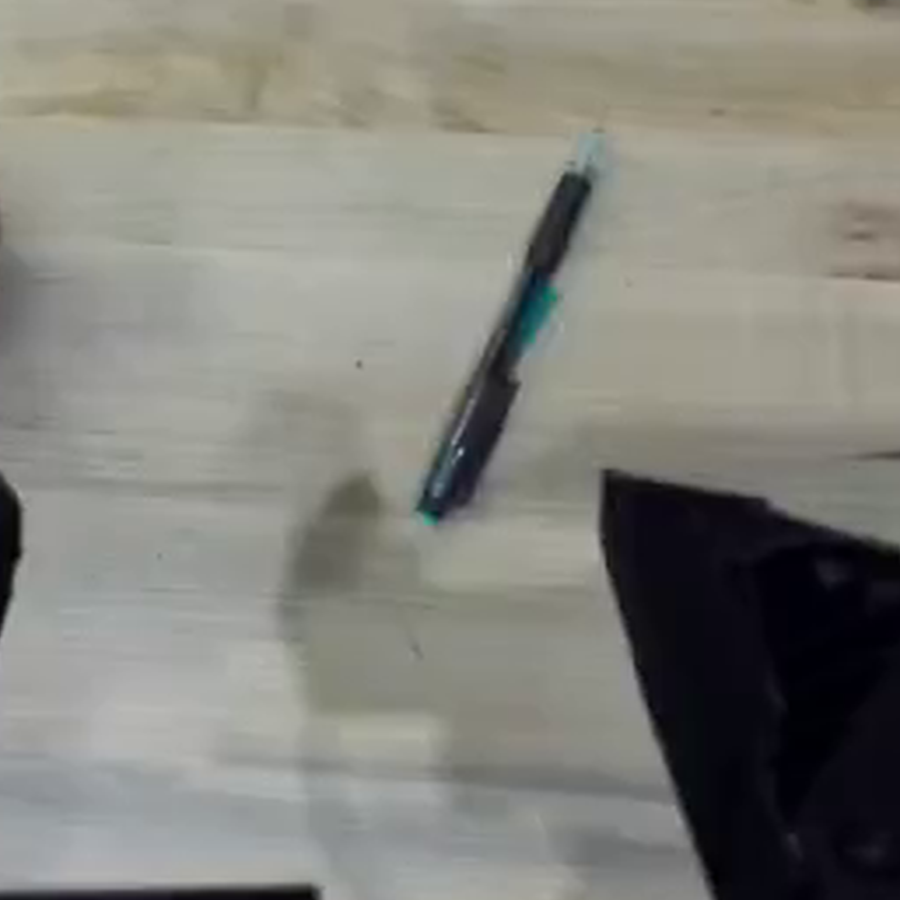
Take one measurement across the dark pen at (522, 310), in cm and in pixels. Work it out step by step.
Actual span: about 14.3 cm
Opposite edges: (435, 520), (592, 142)
Span in the image = sqrt((592 - 435)^2 + (520 - 142)^2) = 409 px
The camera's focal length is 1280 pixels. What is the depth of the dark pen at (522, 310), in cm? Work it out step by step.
Depth = focal length * actual span / span in the image = 1280 * 14.3 / 409 = 44.8 cm
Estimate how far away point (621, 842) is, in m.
0.42
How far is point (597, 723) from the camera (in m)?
0.43
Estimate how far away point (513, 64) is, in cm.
45.4
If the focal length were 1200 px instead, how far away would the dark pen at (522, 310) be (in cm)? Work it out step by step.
Depth = focal length * actual span / span in the image = 1200 * 14.3 / 409 = 42.0 cm
